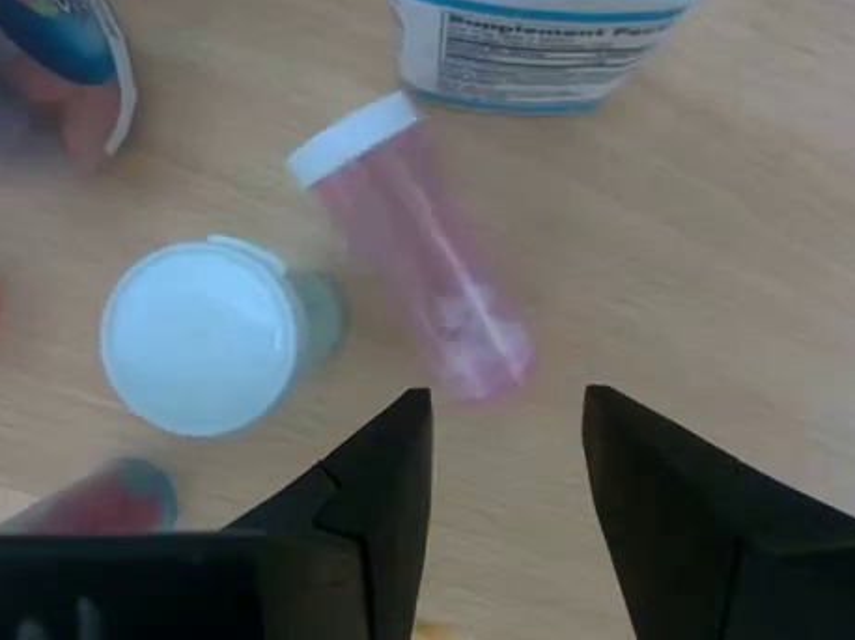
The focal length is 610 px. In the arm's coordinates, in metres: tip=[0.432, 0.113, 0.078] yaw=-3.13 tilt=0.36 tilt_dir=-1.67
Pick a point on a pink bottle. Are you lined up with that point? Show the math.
Pink bottle: at (456, 310)
Going straight down, the gripper lands at: (490, 393)
Offset right in the image ≈ -0.008 m
Offset up in the image ≈ 0.019 m
Image right, in the arm's axes = (cos(yaw), sin(yaw)) = (cos(-3.13), sin(-3.13)) = (-1.000, -0.012)
Image up, in the arm's axes = (-sin(yaw), cos(yaw)) = (0.012, -1.000)
Move = offset right × image right + offset up × image up = -0.008 × (-1.000, -0.012) + 0.019 × (0.012, -1.000) = (0.008, -0.019) m
New position = tip + move = (0.432, 0.113) + (0.008, -0.019) = (0.440, 0.094) m
Distance to move = √(0.008² + (-0.019)²) = 0.021 m
Lined up (within 0.02 m)? 0.021 ≥ 0.02, so no
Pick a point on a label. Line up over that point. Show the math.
Label: at (493, 58)
Going straight down, the gripper lands at: (490, 393)
Offset right in the image ≈ -0.003 m
Offset up in the image ≈ 0.062 m
Image right, in the arm's axes = (cos(yaw), sin(yaw)) = (cos(-3.13), sin(-3.13)) = (-1.000, -0.012)
Image up, in the arm's axes = (-sin(yaw), cos(yaw)) = (0.012, -1.000)
Move = offset right × image right + offset up × image up = -0.003 × (-1.000, -0.012) + 0.062 × (0.012, -1.000) = (0.004, -0.062) m
New position = tip + move = (0.432, 0.113) + (0.004, -0.062) = (0.436, 0.051) m
Distance to move = √(0.004² + (-0.062)²) = 0.062 m
Lined up before the move (within 0.02 m)? 0.062 ≥ 0.02, so no
